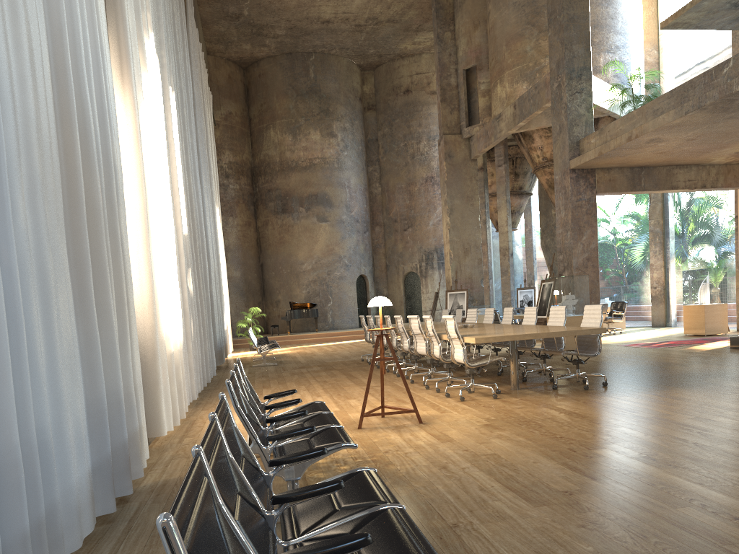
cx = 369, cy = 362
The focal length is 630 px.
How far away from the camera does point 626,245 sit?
39218mm

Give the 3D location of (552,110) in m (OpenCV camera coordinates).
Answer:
(4.09, -5.64, 14.18)

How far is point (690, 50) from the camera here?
75.7 feet

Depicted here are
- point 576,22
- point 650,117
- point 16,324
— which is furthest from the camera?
point 576,22

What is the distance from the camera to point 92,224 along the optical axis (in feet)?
12.8

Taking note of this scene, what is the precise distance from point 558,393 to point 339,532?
582cm

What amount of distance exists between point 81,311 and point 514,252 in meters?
42.4

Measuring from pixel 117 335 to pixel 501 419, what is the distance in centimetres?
365

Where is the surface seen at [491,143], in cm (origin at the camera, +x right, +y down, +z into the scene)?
(356, -642, 1859)

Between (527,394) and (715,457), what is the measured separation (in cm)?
343

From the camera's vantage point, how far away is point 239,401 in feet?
12.4

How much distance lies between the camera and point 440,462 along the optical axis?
4698 millimetres

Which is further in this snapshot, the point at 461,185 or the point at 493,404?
the point at 461,185

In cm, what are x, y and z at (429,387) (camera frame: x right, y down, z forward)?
(82, 34, 874)

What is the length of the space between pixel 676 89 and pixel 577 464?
28.9ft

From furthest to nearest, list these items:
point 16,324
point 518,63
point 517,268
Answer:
point 517,268
point 518,63
point 16,324

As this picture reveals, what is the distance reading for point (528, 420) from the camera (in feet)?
20.0

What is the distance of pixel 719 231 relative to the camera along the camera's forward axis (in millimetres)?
35229

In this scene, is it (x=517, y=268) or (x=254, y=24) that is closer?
(x=254, y=24)

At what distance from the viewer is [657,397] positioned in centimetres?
689

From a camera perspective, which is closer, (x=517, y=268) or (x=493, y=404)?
(x=493, y=404)

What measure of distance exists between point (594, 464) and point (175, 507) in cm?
372

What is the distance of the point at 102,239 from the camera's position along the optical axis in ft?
12.9
